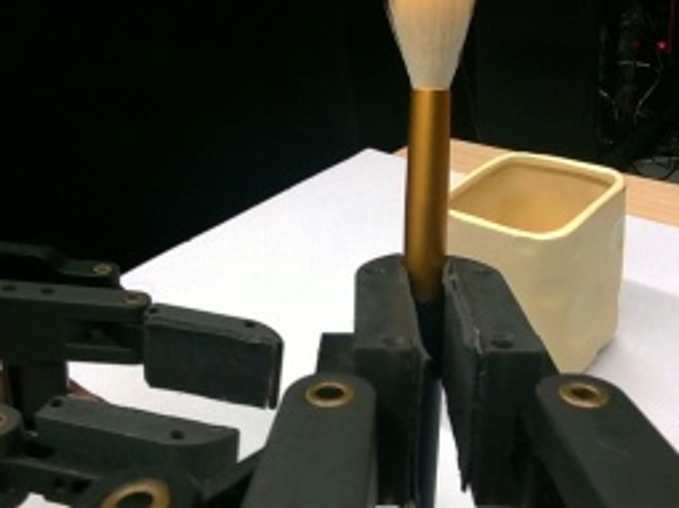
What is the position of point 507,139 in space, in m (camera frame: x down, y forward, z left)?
(-0.359, 1.798, -0.529)

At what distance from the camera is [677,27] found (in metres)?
1.783

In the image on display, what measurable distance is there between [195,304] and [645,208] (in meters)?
0.399

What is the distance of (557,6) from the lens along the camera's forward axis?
1493mm

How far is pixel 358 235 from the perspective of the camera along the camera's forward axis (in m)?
0.526

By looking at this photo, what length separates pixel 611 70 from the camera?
1.799m

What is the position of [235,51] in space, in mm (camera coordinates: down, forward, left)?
(-465, 1357, 236)

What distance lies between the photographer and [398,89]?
5.601 ft

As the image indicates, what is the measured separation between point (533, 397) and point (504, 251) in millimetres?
219

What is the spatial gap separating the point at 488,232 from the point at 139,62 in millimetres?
1088

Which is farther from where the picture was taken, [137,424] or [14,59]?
[14,59]

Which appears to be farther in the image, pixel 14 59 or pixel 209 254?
pixel 14 59

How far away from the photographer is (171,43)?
1235mm

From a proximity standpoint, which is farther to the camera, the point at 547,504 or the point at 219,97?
the point at 219,97

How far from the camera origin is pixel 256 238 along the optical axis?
0.561 metres

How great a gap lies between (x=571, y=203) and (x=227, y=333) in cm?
24.2

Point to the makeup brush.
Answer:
(430,110)

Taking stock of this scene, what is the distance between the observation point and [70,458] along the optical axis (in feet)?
0.390
